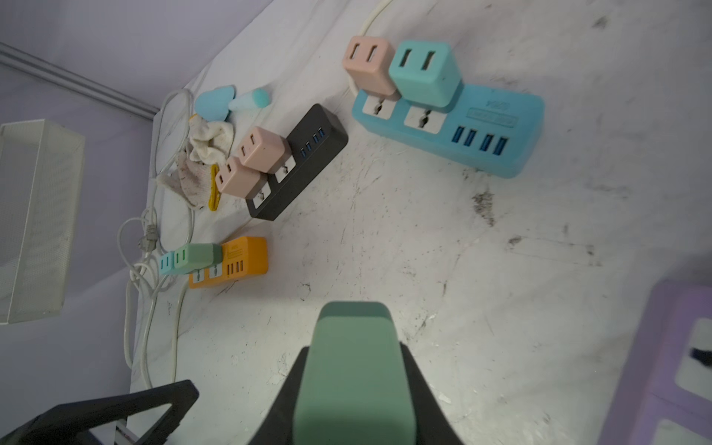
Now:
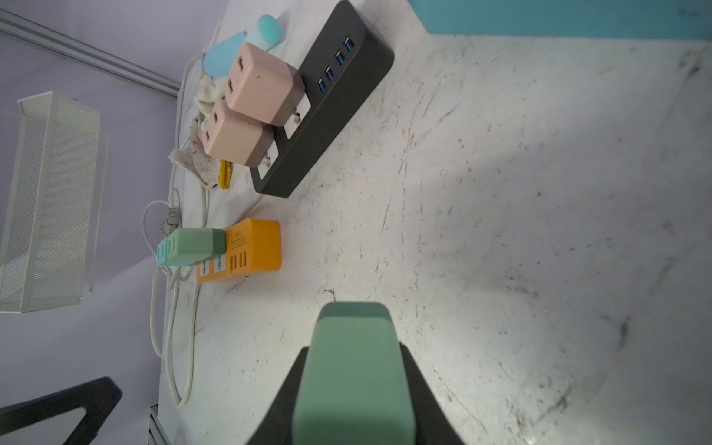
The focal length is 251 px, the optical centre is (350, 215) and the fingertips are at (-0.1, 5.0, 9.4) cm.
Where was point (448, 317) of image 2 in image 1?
[376, 291]
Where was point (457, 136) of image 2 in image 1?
[381, 191]
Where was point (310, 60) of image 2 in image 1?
[295, 133]
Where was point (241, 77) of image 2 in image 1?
[253, 148]
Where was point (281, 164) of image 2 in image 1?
[273, 199]
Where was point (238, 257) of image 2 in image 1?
[234, 265]
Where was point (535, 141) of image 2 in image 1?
[414, 199]
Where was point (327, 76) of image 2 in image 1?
[307, 147]
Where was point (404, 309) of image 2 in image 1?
[353, 290]
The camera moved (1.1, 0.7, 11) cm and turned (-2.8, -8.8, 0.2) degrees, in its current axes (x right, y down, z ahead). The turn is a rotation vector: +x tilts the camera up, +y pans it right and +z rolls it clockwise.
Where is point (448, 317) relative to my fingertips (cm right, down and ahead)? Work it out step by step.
Same point in image 1: (376, 291)
Lens distortion: small
With the camera's turn undone = (376, 291) rotated by (2.8, 8.8, -0.2) degrees = (416, 280)
Parallax in y = 280 − 317 = -37 px
Pixels from centre = 280 − 215 = 65 px
Depth = (focal length × move down − pixels from centre × move ahead) ÷ parallax = (251 × 0.7 − 65 × 11) ÷ (-37) = (175.7 − 715) ÷ (-37) = -539.3 ÷ (-37) = 14.6 cm
Right of the camera ≈ 5.7 cm
Down from the camera ≈ 5.6 cm
Offset = (right, down, depth) − fingertips = (5.7, 5.6, 14.6) − (-0.1, 5.0, 9.4) = (5.8, 0.6, 5.2) cm
Between the fingers? no
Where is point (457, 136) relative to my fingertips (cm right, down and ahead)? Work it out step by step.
Same point in image 1: (381, 191)
Lens distortion: small
With the camera's turn undone = (381, 191) rotated by (2.8, 8.8, -0.2) degrees = (421, 177)
Parallax in y = 177 − 136 = 41 px
Pixels from centre = 177 − 215 = -38 px
Depth = (focal length × move down − pixels from centre × move ahead) ÷ parallax = (251 × 0.7 − (-38) × 11) ÷ 41 = (175.7 − (-418)) ÷ 41 = 593.7 ÷ 41 = 14.5 cm
Right of the camera ≈ 6.1 cm
Down from the camera ≈ -4.3 cm
Offset = (right, down, depth) − fingertips = (6.1, -4.3, 14.5) − (-0.1, 5.0, 9.4) = (6.2, -9.3, 5.1) cm
Between the fingers? no
